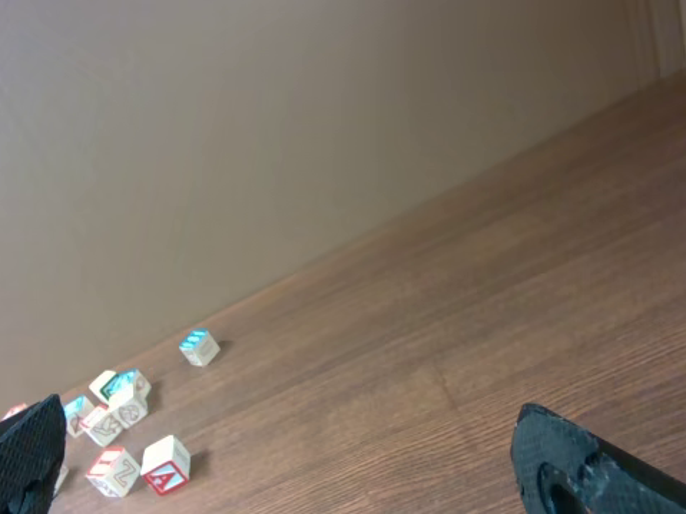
By my estimate, the red-faced cube at 168,458 is 38 cm from the camera.
The red-faced cube at 168,458 is approximately 4 cm in width.
The estimated depth of the blue-faced cube at 199,348 from the camera is 54 cm.
